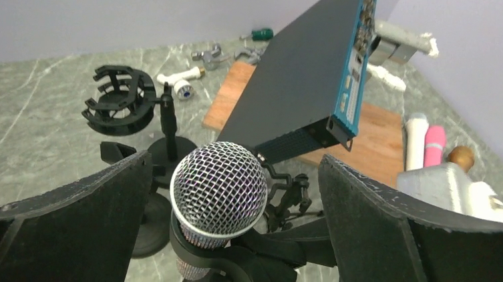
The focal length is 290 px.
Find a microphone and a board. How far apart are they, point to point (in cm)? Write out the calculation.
Microphone: pixel (219, 181), depth ≈ 14.6 cm
Board: pixel (374, 157), depth ≈ 62.3 cm
Offset in the image plane ≈ 29.3 cm
Depth offset = 62.3 - 14.6 = 47.7 cm
Distance = √(offset in the image plane² + depth offset²) = √(29.3² + 47.7²) = 56.0 cm
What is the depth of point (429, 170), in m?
0.12
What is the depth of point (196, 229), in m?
0.15
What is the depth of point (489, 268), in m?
0.05
